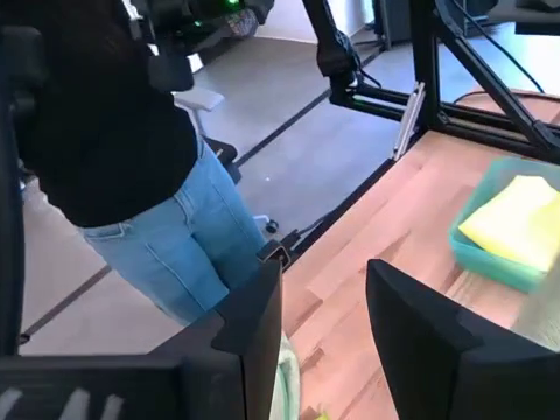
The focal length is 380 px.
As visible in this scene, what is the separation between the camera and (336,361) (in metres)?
0.505

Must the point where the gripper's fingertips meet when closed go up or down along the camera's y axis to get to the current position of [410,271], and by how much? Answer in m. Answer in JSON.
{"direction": "down", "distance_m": 0.073}

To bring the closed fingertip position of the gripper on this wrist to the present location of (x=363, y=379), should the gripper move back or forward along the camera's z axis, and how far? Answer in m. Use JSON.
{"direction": "forward", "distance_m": 0.368}

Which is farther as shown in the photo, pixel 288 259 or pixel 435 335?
pixel 288 259

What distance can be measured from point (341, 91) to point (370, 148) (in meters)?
1.230

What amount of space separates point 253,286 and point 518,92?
863mm

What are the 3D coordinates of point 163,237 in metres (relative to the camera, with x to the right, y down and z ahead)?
(-0.232, 0.055, 0.768)

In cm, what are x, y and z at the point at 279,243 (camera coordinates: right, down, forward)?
(0.0, 5.4, 61.7)

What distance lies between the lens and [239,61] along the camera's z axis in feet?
11.766

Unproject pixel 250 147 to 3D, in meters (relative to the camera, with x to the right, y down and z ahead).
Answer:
(-0.193, -0.409, 2.494)

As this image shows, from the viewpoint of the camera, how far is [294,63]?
10.389ft

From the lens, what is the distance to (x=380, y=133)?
2154 mm

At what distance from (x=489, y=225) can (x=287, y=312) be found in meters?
0.314

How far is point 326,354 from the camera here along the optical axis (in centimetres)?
51.7

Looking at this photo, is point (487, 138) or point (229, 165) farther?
point (229, 165)

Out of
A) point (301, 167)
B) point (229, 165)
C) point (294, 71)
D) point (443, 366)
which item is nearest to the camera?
point (443, 366)

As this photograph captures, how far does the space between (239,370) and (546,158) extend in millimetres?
707

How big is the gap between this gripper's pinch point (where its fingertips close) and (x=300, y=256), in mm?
544

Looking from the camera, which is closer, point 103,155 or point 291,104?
point 103,155

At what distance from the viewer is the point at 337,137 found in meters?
2.267

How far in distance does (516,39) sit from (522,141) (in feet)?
1.245

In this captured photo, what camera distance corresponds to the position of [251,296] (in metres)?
0.081

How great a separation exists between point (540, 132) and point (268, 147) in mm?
1923

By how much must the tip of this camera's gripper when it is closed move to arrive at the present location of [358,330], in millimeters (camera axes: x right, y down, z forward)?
(96, 149, 415)

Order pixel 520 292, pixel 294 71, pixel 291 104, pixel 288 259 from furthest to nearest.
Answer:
pixel 294 71, pixel 291 104, pixel 288 259, pixel 520 292

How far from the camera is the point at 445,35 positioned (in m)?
0.601

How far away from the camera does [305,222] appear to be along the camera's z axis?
6.127ft
